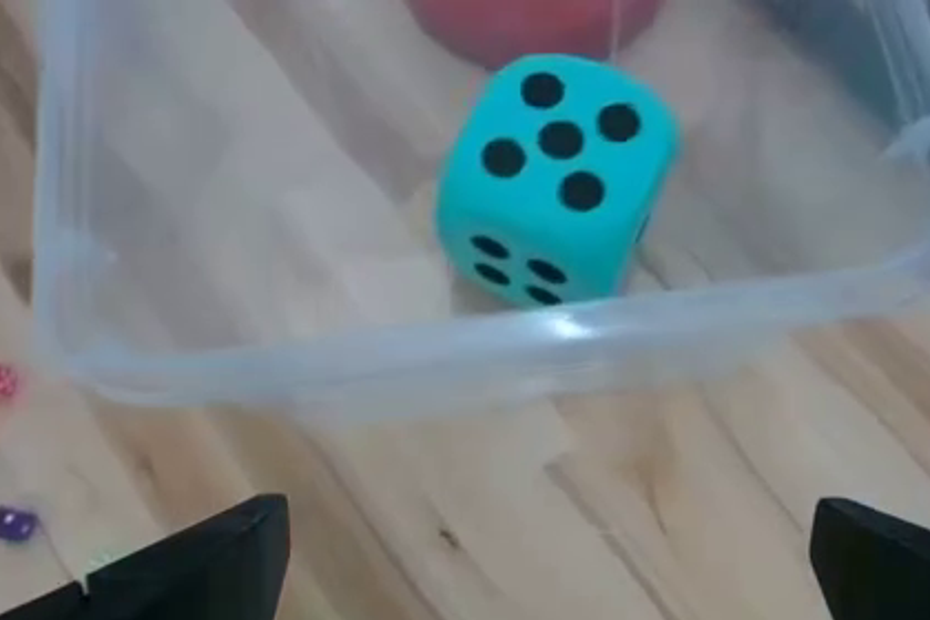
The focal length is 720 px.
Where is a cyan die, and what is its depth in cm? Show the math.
Pixel: (561, 158)
Opposite edges: (456, 142), (647, 219)
Size in the image = sqrt((647 - 456)**2 + (219 - 142)**2) = 206 px
Physical size ~ 7.8 cm
Distance = focal length * physical size / size in the image = 720 * 7.8 / 206 = 27.3 cm
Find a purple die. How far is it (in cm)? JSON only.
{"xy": [9, 521], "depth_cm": 31.4}
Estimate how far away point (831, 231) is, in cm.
34.9
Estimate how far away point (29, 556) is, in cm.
32.3
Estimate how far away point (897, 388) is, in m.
0.329
